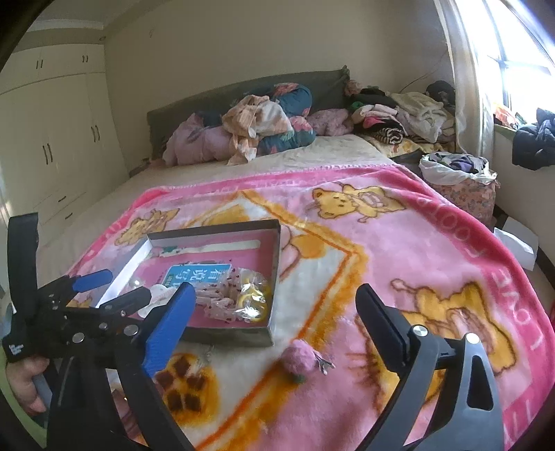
camera depth of the spot at (146, 145) = 2.202 m.
range to the spot at (125, 331) = 0.066 m.
the spot at (139, 159) camera range = 2.310 m.
range the spot at (125, 331) to the spot at (286, 186) = 0.572 m.
sensor-to-spot at (352, 285) distance = 0.260 m.
